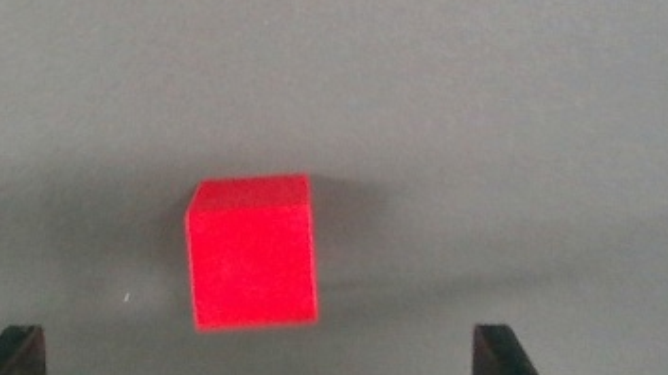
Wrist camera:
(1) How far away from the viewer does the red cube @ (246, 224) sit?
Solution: Looks like 19.2 cm.
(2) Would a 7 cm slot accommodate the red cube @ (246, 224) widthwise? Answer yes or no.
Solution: yes
